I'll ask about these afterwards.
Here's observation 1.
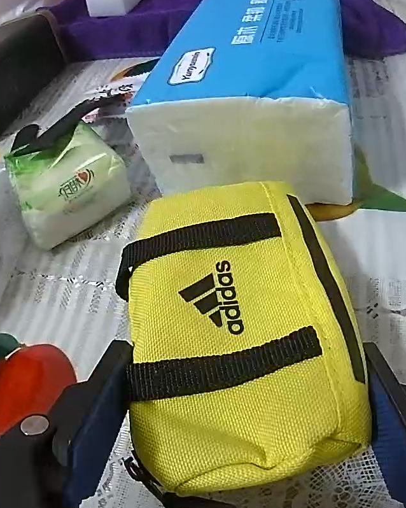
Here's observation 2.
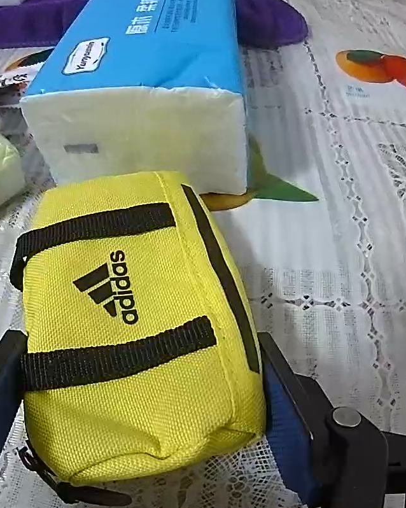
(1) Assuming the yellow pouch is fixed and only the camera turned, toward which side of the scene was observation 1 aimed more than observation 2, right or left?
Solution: left
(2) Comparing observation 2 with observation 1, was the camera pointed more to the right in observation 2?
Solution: yes
